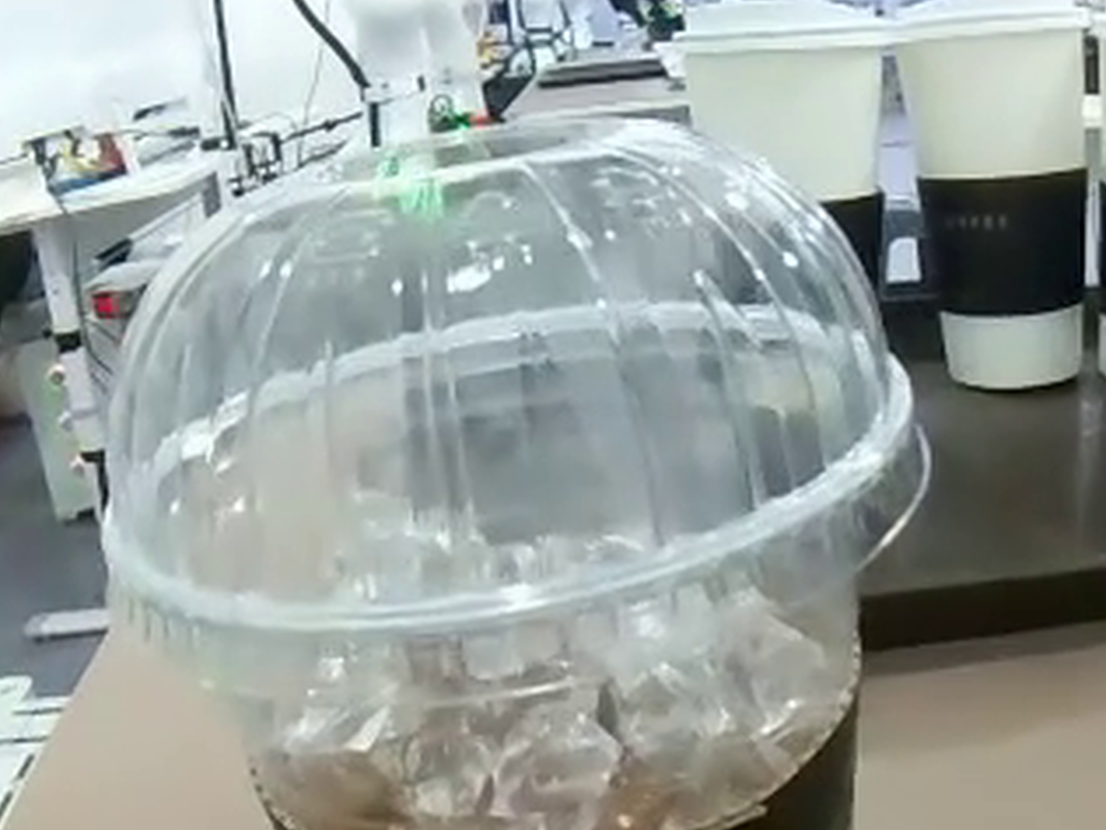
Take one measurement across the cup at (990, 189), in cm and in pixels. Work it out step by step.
Actual size ≈ 7.1 cm
Endpoints: (921, 191), (1086, 187)
Size in pixels = √((1086 - 921)² + (191 - 187)²) = 165 px
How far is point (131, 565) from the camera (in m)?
0.110
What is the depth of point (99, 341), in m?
2.259
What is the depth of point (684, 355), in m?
0.115
